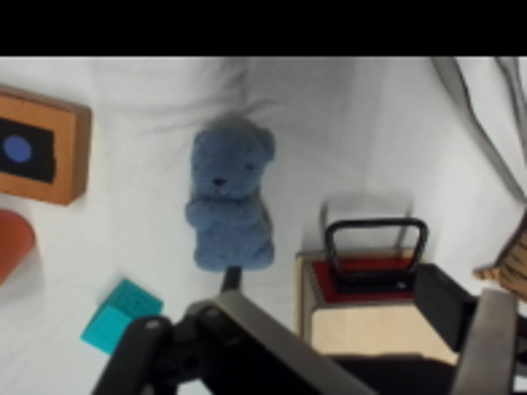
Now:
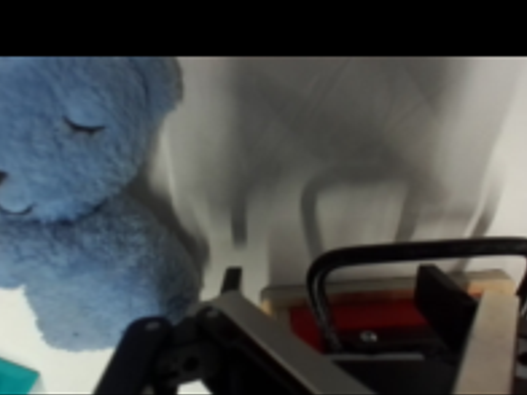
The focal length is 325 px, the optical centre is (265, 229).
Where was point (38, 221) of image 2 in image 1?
[229, 199]
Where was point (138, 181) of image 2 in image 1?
[247, 191]
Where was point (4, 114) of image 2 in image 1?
[227, 160]
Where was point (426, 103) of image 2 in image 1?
[376, 163]
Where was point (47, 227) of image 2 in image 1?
[232, 201]
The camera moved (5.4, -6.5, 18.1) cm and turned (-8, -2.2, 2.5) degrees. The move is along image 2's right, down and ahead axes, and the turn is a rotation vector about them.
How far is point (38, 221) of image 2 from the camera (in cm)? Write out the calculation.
Same point in image 1: (229, 199)
Lens distortion: small
Without the rotation = (229, 199) rotated by (8, 2.2, -2.5) degrees = (239, 154)
Disparity in x = 239 - 38 = 201 px
Pixels from centre = 239 - 265 = -26 px
Depth = (focal length · move right - pixels from centre · move ahead) / disparity = (325 · 5.4 - (-26) · 18.1) / 201 = (1755 - (-470.6)) / 201 = 2225.6 / 201 = 11.1 cm
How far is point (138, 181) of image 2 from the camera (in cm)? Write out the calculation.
Same point in image 1: (247, 191)
Lens distortion: small
Without the rotation = (247, 191) rotated by (8, 2.2, -2.5) degrees = (257, 145)
Disparity in x = 257 - 138 = 119 px
Pixels from centre = 257 - 265 = -8 px
Depth = (focal length · move right - pixels from centre · move ahead) / disparity = (325 · 5.4 - (-8) · 18.1) / 119 = (1755 - (-144.8)) / 119 = 1899.8 / 119 = 16.0 cm
